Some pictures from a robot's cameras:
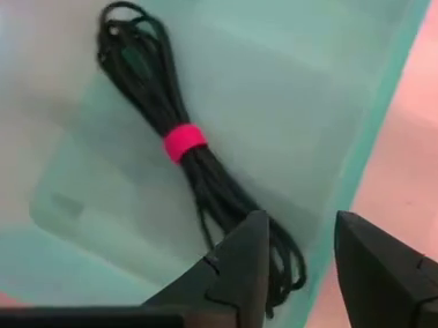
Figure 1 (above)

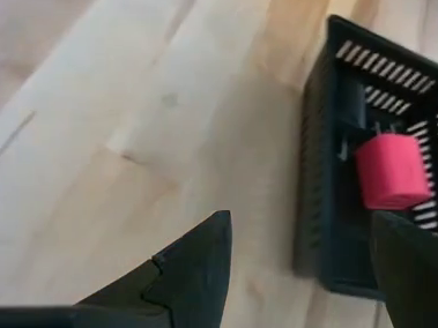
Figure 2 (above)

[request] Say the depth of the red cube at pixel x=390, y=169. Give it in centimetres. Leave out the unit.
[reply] 21.0
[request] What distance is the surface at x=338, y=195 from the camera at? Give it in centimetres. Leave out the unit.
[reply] 22.5
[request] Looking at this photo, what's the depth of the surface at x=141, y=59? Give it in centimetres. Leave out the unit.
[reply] 22.0
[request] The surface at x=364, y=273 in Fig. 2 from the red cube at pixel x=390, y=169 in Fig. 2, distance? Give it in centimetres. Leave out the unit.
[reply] 6.4
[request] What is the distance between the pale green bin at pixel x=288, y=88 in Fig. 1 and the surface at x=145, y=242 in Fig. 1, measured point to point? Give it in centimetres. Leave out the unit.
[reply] 11.9
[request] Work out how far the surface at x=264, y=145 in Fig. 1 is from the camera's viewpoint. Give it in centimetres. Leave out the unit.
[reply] 21.2
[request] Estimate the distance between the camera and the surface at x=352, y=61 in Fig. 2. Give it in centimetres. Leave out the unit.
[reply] 23.2
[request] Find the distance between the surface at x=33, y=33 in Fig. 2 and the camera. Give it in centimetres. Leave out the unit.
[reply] 20.5
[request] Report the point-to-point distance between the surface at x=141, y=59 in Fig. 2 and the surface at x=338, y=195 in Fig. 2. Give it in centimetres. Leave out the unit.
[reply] 14.0
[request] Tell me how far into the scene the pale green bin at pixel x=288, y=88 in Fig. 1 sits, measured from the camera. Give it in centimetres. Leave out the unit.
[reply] 21.4
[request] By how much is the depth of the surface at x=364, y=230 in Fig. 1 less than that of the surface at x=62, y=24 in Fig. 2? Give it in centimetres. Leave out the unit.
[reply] 12.7
